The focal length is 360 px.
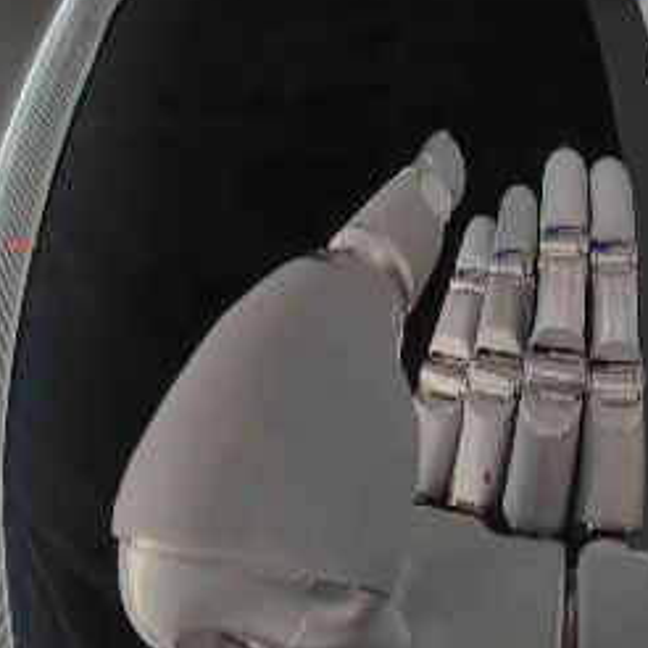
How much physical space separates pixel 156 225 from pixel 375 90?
0.683 metres

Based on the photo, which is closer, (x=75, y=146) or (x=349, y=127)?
(x=349, y=127)

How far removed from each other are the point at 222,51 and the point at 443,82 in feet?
2.523

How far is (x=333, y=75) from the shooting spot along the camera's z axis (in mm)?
838

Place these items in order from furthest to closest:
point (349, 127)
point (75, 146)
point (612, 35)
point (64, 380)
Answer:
point (75, 146), point (64, 380), point (349, 127), point (612, 35)

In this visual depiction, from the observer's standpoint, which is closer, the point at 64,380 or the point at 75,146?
the point at 64,380

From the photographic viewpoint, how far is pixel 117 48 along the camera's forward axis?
1.431 meters

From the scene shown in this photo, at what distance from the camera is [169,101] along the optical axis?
1.110 metres

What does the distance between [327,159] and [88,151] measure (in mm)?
1161

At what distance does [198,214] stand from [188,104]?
0.380 m

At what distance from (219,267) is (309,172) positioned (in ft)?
0.933

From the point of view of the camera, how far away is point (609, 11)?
0.808 feet

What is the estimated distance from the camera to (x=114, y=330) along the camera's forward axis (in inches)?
38.55

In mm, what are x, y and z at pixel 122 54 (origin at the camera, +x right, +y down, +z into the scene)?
(-988, -985, 1382)

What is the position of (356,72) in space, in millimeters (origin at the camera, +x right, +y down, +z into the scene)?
(72, -505, 810)

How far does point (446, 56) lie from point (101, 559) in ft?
4.526

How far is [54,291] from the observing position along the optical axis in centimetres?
117.6

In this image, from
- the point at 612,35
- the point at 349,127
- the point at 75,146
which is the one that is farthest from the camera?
the point at 75,146

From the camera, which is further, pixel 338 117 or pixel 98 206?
pixel 98 206

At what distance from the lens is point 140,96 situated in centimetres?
120.5

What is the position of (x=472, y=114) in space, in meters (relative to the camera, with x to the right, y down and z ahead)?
(0.309, -0.355, 0.661)

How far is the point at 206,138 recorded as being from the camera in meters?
0.982

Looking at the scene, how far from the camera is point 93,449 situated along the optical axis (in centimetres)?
92.7
